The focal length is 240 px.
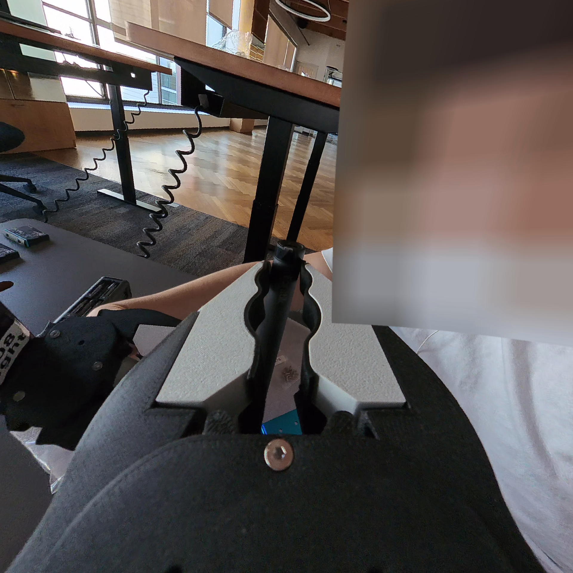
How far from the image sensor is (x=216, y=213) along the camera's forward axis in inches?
91.98

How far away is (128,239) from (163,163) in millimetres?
1972

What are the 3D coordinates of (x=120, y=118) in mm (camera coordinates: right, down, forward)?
(-1126, -1143, 1631)

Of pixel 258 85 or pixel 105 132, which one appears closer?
pixel 258 85

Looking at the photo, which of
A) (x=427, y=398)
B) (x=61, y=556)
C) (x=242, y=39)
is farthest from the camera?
(x=242, y=39)

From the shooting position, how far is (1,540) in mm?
179

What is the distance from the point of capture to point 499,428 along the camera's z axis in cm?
25.9

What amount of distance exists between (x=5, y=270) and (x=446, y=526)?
0.574 m

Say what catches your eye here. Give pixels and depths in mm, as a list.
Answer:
- black rod (276,322): 153 mm

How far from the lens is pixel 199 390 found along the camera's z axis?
0.219 feet

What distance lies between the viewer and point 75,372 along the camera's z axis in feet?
0.523

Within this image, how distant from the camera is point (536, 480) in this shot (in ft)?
0.724

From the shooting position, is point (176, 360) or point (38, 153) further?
point (38, 153)

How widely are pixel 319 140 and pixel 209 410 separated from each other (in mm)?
1707

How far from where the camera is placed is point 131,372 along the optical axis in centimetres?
7.2

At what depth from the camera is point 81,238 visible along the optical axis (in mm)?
476

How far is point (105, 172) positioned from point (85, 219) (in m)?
1.055

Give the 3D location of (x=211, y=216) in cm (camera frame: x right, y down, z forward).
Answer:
(-70.2, -65.7, 225.7)
